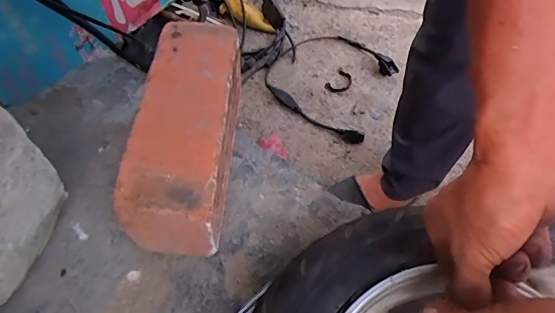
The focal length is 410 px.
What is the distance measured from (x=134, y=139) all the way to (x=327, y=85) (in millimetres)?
755

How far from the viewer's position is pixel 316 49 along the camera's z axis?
1.126 m

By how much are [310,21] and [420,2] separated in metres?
0.350

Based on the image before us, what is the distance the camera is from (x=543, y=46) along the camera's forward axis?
23.2 centimetres

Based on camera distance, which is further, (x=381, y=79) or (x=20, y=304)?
(x=381, y=79)

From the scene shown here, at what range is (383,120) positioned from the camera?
39.39 inches

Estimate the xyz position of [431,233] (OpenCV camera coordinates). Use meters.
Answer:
(0.121, 0.060, 0.319)

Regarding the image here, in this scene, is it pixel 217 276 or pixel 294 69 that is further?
pixel 294 69

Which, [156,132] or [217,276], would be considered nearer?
[156,132]

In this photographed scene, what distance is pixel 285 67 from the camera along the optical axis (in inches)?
42.71

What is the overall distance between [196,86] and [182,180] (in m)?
0.107

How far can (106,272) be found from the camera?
0.419 m

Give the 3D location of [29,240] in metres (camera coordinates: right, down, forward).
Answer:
(-0.232, 0.078, 0.380)

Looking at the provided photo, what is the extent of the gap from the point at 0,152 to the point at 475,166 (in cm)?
34.4

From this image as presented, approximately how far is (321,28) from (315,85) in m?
0.208

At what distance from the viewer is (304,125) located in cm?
98.9

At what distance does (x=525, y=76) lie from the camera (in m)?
0.237

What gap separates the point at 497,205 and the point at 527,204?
0.016 meters

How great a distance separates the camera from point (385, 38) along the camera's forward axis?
1159 mm

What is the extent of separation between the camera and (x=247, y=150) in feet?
1.654

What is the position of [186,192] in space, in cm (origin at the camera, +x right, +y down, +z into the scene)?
(-7.7, 3.1, 34.3)

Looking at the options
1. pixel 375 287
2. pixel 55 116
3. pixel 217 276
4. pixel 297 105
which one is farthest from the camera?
pixel 297 105

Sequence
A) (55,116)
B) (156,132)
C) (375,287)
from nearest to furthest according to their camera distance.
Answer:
1. (375,287)
2. (156,132)
3. (55,116)
